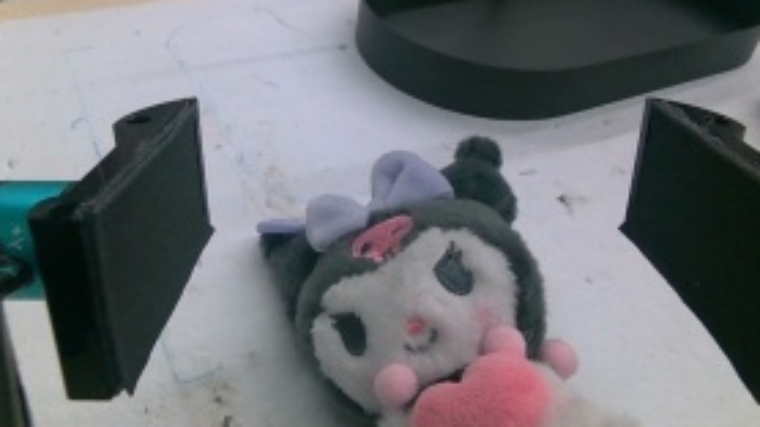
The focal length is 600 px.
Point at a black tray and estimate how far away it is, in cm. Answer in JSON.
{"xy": [542, 39], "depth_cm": 38.0}
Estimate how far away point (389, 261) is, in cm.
15.3
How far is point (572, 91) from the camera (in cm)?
30.3
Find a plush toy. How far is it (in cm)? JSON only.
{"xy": [408, 277], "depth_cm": 14.8}
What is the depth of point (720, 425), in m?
0.180
